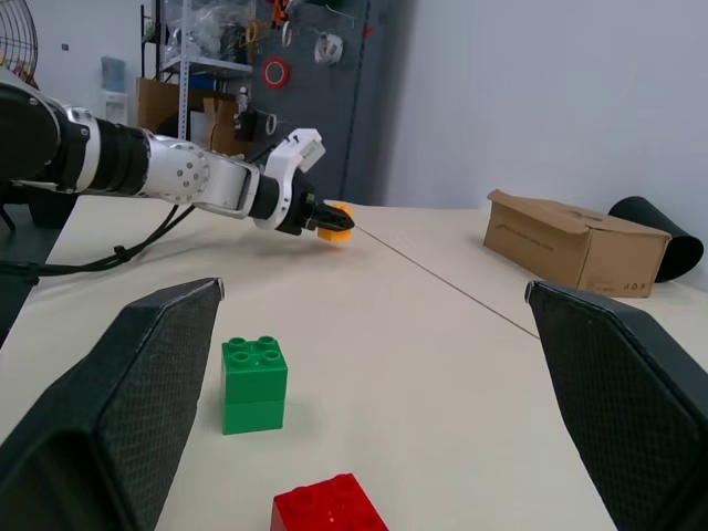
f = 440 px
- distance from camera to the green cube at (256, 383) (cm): 22.0
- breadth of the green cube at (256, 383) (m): 0.032
